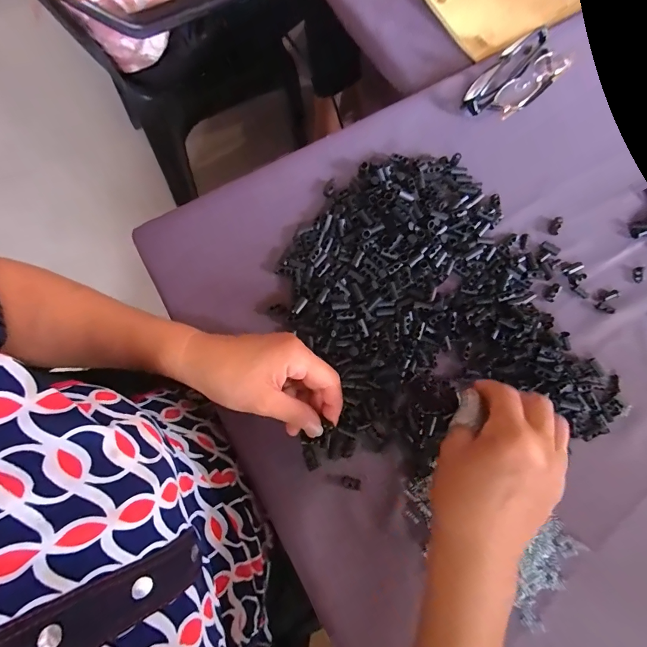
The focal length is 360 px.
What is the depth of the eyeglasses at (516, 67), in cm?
41.7
